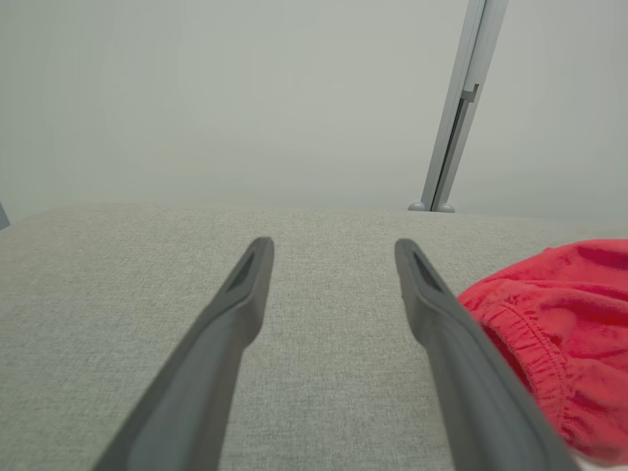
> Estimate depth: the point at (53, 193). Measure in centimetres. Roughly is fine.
76 cm
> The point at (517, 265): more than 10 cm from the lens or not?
yes
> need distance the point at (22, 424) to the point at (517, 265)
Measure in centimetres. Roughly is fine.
33 cm
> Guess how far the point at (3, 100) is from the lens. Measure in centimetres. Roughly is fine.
65 cm
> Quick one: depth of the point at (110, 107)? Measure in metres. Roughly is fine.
0.65 m
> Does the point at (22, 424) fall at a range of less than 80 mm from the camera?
no
